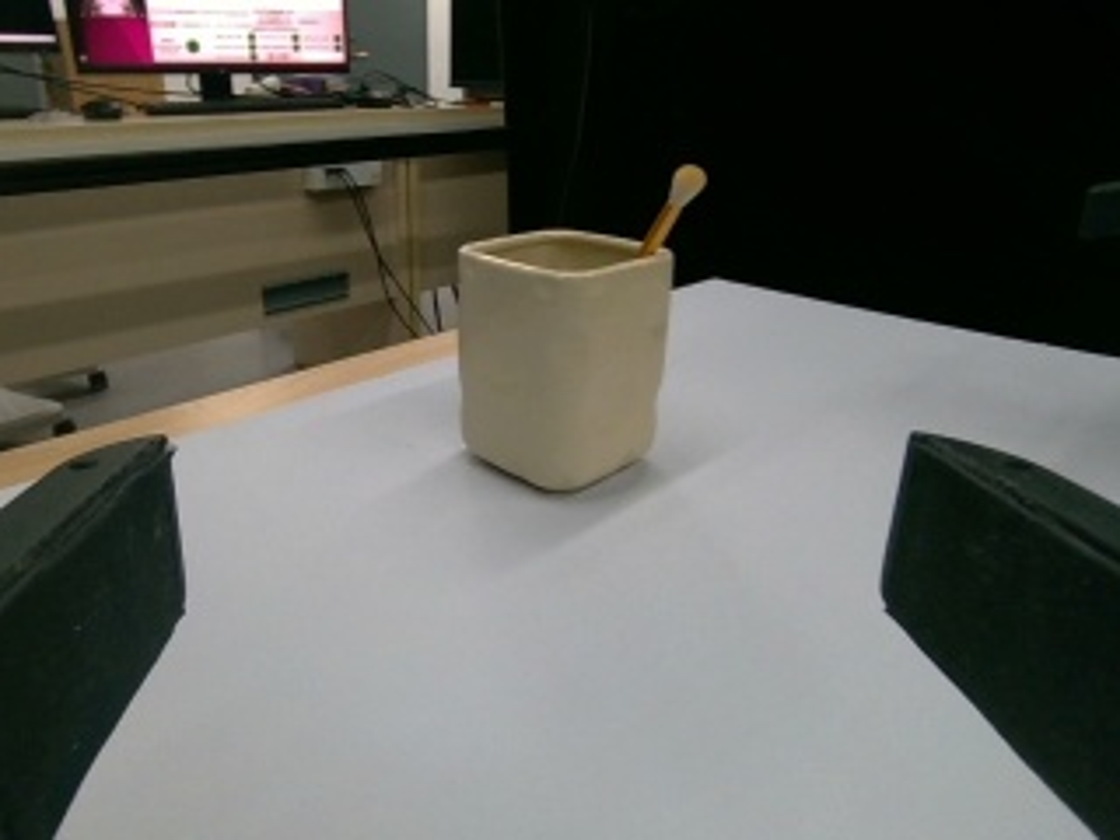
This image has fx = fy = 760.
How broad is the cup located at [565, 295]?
~0.096 m
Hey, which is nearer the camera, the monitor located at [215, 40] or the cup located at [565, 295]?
the cup
